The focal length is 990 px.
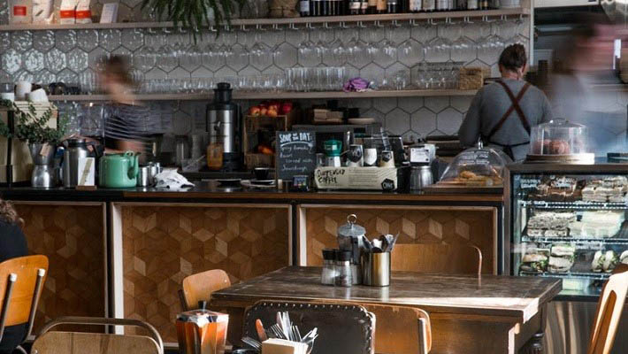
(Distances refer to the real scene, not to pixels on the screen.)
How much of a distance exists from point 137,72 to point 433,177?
3.81 metres

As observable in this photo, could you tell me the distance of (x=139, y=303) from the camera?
5.41m

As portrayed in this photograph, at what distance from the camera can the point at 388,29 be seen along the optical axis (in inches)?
307

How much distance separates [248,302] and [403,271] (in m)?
0.87

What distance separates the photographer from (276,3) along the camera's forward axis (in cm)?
777

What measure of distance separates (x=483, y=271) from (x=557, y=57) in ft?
11.3

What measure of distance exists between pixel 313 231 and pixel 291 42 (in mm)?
3197

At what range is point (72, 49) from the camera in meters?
8.59

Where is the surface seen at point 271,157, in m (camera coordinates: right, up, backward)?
(-0.32, 0.15, -7.55)

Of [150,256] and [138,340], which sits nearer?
[138,340]

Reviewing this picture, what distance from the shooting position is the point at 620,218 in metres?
4.52

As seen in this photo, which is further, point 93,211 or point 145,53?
point 145,53

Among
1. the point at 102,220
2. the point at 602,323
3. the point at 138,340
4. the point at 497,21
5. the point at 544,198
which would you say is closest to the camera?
the point at 138,340

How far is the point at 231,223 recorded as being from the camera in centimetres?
528

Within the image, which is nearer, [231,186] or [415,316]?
[415,316]

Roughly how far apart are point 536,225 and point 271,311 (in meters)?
2.17

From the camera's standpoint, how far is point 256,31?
26.5ft

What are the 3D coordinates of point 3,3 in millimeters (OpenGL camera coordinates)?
(-2742, 1530, -8742)

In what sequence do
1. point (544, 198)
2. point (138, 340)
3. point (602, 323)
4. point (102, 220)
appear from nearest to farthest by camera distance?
point (138, 340)
point (602, 323)
point (544, 198)
point (102, 220)

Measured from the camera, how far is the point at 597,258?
4586 mm

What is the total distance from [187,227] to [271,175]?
5.97 feet

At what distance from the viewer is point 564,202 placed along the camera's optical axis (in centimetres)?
450

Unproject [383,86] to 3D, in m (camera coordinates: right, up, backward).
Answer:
(0.54, 0.71, -7.69)
